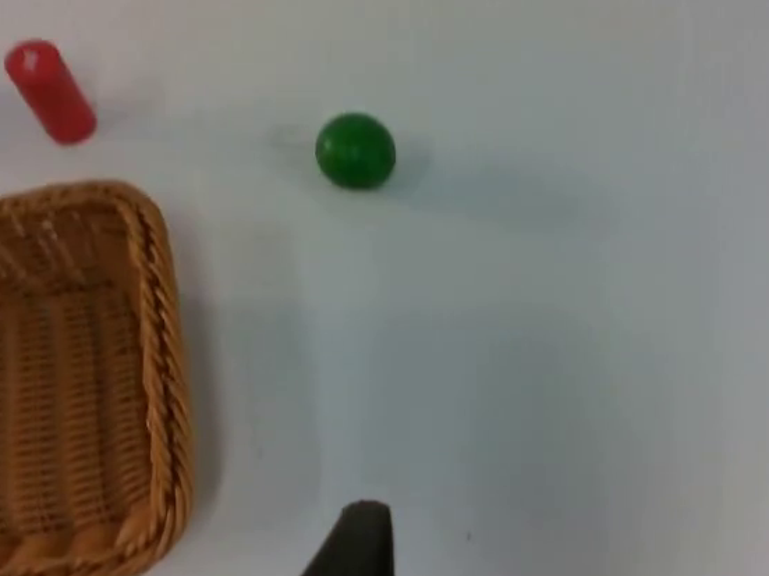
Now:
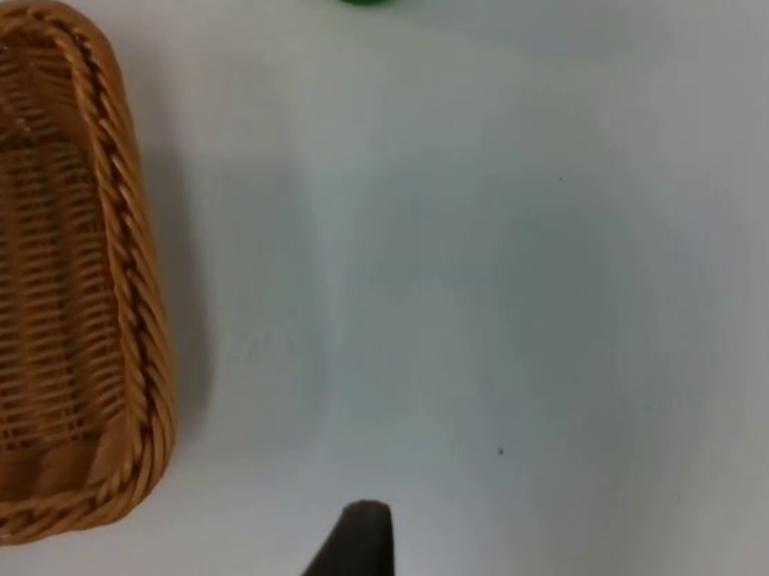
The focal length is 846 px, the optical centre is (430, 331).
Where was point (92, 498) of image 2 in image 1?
[120, 555]
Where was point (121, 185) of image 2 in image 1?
[162, 310]
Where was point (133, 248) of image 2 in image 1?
[167, 356]
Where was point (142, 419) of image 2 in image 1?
[167, 489]
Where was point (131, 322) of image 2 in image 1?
[162, 412]
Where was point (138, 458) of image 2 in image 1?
[162, 520]
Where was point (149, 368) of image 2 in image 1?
[175, 448]
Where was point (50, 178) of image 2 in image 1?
[98, 314]
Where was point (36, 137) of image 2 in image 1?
[89, 284]
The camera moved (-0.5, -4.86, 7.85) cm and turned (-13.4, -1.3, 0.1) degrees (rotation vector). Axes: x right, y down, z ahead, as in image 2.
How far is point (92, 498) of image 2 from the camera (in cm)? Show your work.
Match in image 1: (120, 555)
Lens distortion: small
Without the rotation = (120, 555) rotated by (13.4, 1.3, -0.1) degrees = (152, 352)
Shift in y = 352 - 498 = -146 px
Pixels from centre = 352 - 331 = 21 px
Depth = (focal length · move down - pixels from centre · move ahead) / shift = (846 · (-4.86) - 21 · 7.85) / (-146) = (-4111.56 - 164.85) / (-146) = -4276.41 / (-146) = 29.3 cm
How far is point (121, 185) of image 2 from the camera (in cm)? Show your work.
Match in image 1: (162, 310)
Lens distortion: small
Without the rotation = (162, 310) rotated by (13.4, 1.3, -0.1) degrees = (174, 108)
Shift in y = 108 - 185 = -77 px
Pixels from centre = 108 - 331 = -223 px
Depth = (focal length · move down - pixels from centre · move ahead) / shift = (846 · (-4.86) - (-223) · 7.85) / (-77) = (-4111.56 - (-1750.55)) / (-77) = -2361.01 / (-77) = 30.7 cm
